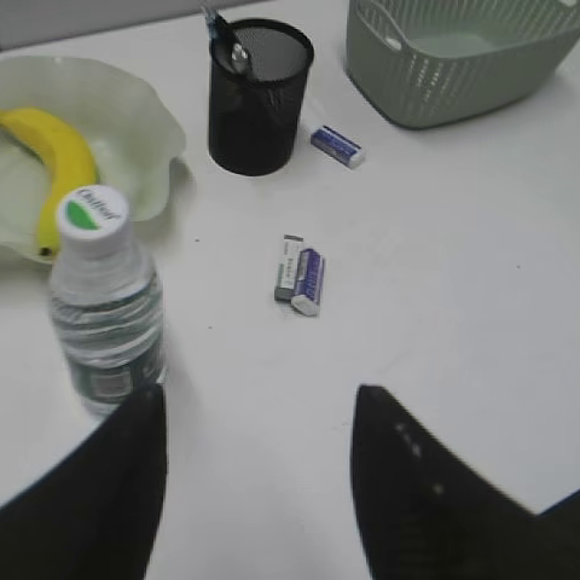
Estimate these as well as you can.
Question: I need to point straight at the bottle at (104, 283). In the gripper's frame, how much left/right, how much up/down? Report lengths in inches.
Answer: Move 2.7 inches left and 1.2 inches down.

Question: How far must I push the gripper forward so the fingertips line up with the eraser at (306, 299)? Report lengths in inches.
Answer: 11.4 inches or so.

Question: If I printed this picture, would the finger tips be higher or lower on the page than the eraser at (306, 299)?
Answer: In the picture, the finger tips appear lower than the eraser at (306, 299).

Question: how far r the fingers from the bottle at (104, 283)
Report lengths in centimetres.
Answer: Estimated at 17.2 centimetres.

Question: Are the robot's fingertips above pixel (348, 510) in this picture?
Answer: Yes.

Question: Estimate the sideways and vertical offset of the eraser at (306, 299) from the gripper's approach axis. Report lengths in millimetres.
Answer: Shift 38 millimetres right and 97 millimetres down.

